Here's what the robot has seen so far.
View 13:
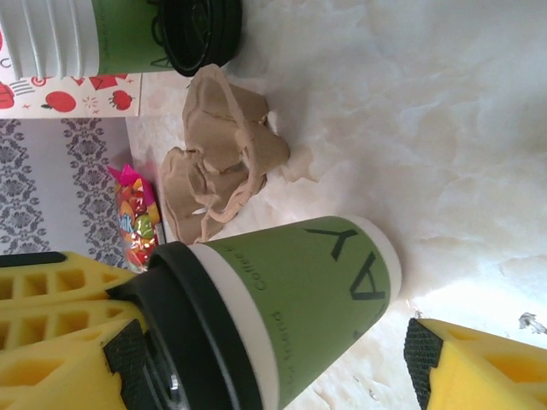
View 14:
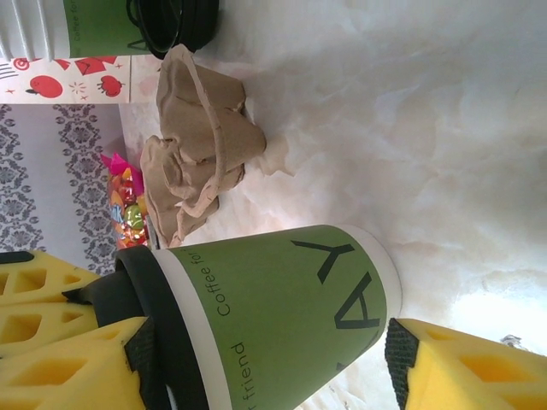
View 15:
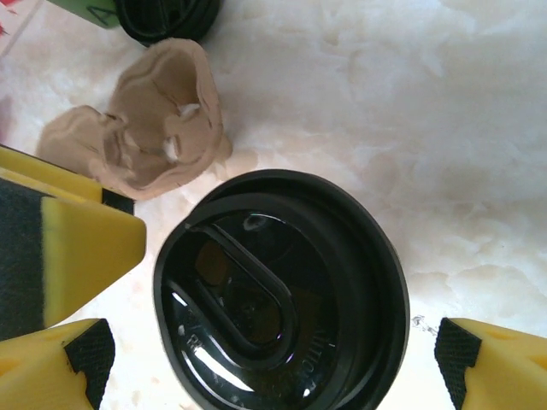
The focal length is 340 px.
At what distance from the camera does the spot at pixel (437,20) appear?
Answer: 19.5 centimetres
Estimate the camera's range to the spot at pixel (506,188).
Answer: 17.4 centimetres
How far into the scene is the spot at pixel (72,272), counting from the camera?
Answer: 9.0 centimetres
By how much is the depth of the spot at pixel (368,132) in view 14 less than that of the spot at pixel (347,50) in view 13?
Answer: 3.2 centimetres
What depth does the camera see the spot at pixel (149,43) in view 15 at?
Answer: 26.4 centimetres
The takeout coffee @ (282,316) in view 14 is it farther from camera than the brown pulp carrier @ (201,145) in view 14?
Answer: No
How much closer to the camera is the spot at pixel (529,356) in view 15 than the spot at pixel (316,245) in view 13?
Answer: 8.3 centimetres
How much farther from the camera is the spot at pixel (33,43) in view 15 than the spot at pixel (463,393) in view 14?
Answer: 34.7 centimetres
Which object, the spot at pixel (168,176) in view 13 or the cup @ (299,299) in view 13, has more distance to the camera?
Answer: The spot at pixel (168,176) in view 13
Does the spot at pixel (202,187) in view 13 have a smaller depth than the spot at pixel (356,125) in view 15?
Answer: No
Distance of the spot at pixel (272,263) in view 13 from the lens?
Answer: 13.3 centimetres
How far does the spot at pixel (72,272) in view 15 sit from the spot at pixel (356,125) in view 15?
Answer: 17.8 centimetres
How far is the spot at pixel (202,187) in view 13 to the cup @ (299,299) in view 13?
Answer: 18.7 centimetres
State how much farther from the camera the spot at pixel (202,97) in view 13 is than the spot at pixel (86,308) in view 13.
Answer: 12.9 centimetres
